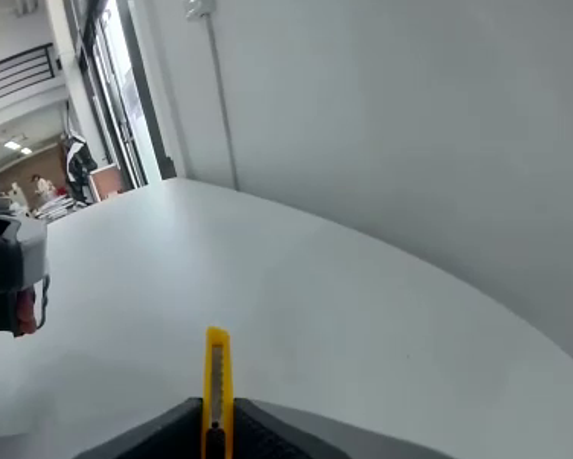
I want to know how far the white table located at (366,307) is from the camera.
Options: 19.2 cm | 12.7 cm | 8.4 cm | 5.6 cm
19.2 cm
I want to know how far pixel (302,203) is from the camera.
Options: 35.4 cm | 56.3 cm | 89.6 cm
56.3 cm
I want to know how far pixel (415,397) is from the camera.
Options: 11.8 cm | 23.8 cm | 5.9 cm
11.8 cm
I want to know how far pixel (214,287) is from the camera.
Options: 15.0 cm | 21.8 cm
21.8 cm
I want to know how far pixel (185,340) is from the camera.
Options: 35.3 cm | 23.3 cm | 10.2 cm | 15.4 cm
15.4 cm
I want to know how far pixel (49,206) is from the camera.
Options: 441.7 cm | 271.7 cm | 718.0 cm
271.7 cm
